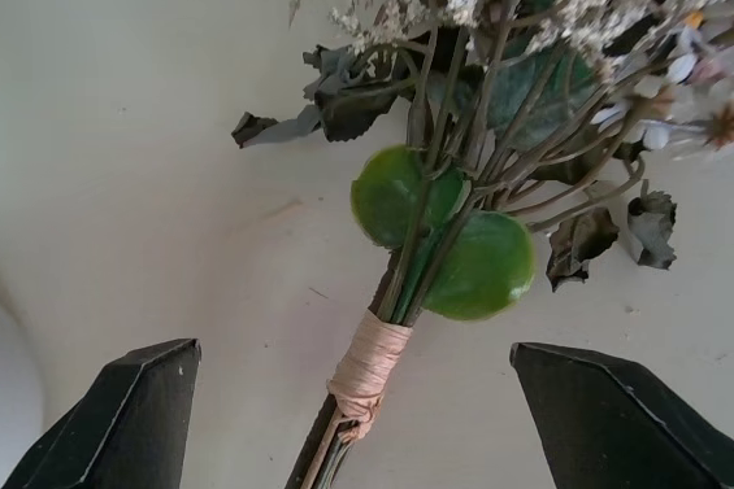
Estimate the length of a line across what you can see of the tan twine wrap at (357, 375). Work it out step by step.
True size ~ 1.3 cm
Opposite edges: (337, 367), (385, 388)
Size in the image = sqrt((385 - 337)**2 + (388 - 367)**2) = 52 px
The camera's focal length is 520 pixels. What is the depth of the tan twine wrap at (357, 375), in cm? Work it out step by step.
Depth = focal length * true size / size in the image = 520 * 1.3 / 52 = 13.0 cm
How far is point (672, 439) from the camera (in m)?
0.063
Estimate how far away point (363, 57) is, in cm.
12.6
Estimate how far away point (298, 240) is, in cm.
15.6
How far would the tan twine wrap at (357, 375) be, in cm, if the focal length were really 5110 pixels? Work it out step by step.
Depth = focal length * true size / size in the image = 5110 * 1.3 / 52 = 127.8 cm
